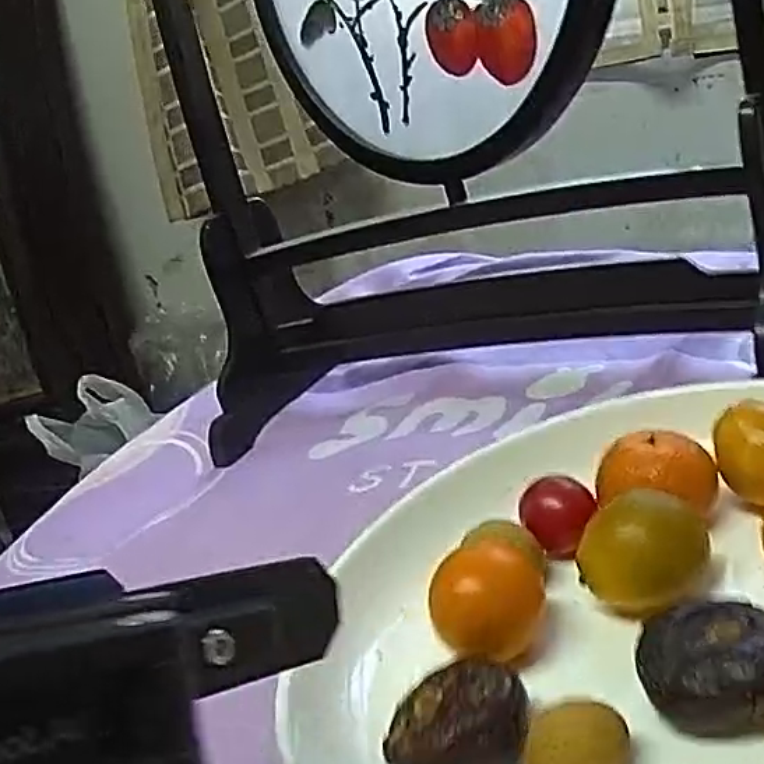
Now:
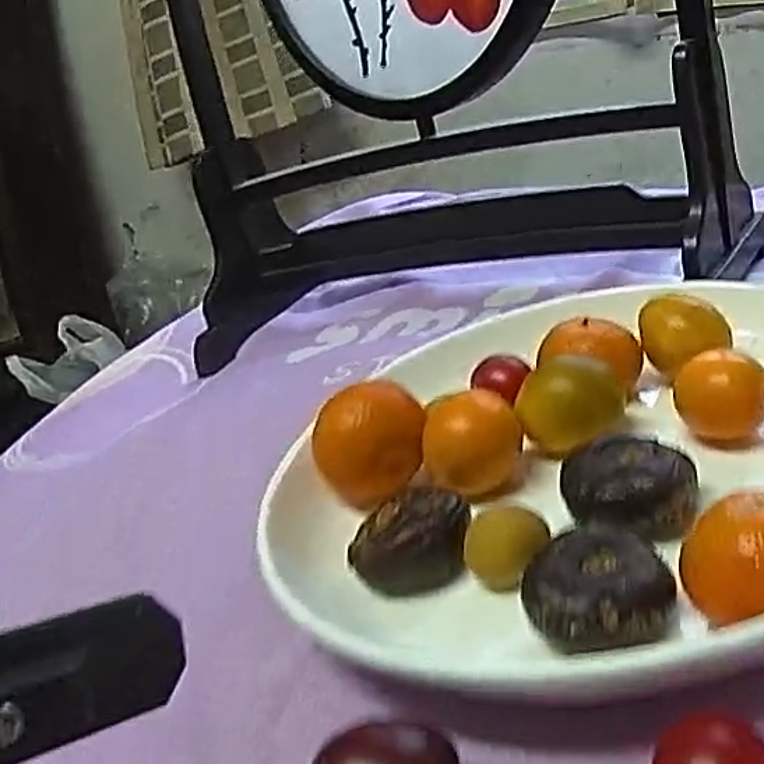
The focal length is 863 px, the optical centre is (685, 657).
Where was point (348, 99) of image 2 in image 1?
[368, 159]
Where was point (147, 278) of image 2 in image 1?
[171, 333]
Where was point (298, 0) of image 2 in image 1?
[309, 48]
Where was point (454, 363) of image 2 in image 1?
[500, 481]
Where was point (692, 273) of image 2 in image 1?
out of view
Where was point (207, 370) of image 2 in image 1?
[223, 460]
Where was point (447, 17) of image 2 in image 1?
[476, 67]
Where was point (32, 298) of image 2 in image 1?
[54, 352]
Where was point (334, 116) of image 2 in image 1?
[357, 172]
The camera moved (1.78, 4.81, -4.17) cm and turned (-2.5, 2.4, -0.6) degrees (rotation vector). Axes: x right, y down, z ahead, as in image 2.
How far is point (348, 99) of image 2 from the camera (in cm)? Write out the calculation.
In image 1: (368, 159)
Lens distortion: too large to triangulate
Depth by eye ≈ 42.9 cm
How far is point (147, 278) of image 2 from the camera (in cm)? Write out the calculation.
In image 1: (171, 333)
Lens distortion: too large to triangulate
Depth by eye ≈ 127.5 cm
